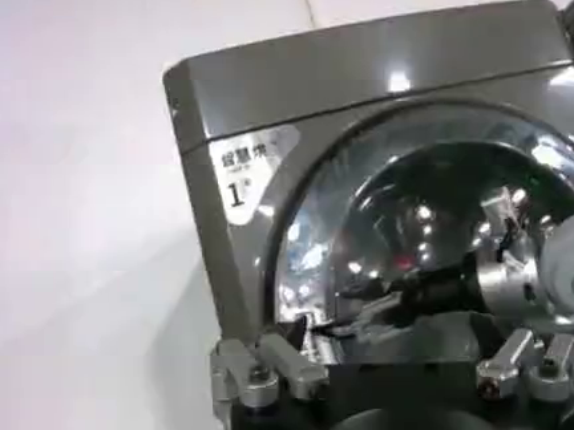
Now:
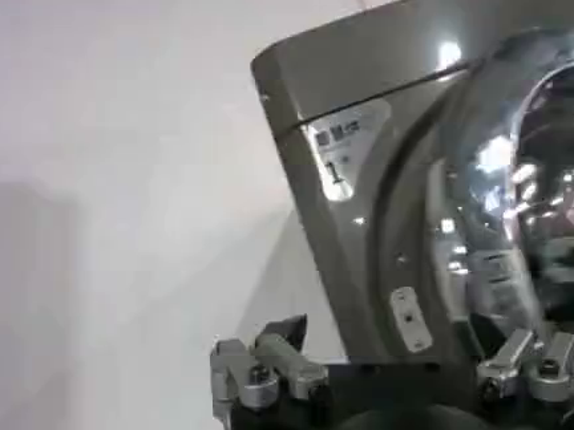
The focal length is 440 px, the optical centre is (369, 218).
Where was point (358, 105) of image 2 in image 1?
[266, 129]
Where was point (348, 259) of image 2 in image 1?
[242, 283]
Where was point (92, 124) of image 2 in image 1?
[12, 113]
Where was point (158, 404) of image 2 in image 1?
[53, 418]
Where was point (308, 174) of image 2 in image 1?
[210, 194]
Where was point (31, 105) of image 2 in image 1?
out of view
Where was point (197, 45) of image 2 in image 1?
[138, 45]
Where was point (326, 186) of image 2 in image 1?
[225, 208]
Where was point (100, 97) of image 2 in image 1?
[25, 86]
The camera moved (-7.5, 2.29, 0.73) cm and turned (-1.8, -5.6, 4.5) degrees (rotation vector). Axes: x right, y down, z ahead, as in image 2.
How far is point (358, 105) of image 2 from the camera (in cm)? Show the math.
Match in image 1: (266, 129)
Lens distortion: small
With the camera's turn undone = (266, 129) rotated by (1.8, 5.6, -4.5) degrees = (303, 123)
Parallax in x = 303 - 358 = -55 px
Pixels from centre = 303 - 369 = -66 px
Depth = (focal length * move right - pixels from centre * move ahead) / parallax = (440 * (-7.5) - (-66) * 0.73) / (-55) = (-3300 - (-48.18)) / (-55) = -3251.82 / (-55) = 59.1 cm
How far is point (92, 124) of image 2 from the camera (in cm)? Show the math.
Match in image 1: (12, 113)
Lens distortion: small
With the camera's turn undone = (12, 113) rotated by (1.8, 5.6, -4.5) degrees = (69, 131)
Parallax in x = 69 - 92 = -23 px
Pixels from centre = 69 - 369 = -300 px
Depth = (focal length * move right - pixels from centre * move ahead) / parallax = (440 * (-7.5) - (-300) * 0.73) / (-23) = (-3300 - (-219)) / (-23) = -3081 / (-23) = 134.0 cm
